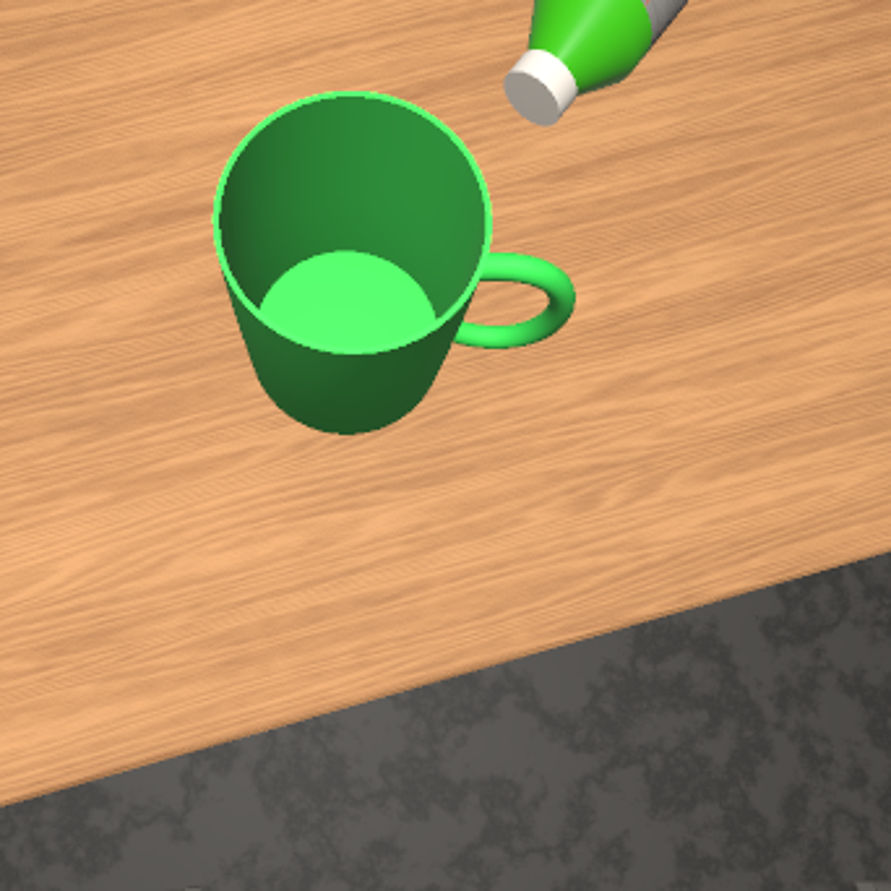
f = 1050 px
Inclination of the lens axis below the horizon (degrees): 74
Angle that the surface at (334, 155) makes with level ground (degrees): 88
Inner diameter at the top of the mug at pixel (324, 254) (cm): 9.0
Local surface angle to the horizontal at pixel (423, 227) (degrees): 88
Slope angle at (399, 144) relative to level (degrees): 89
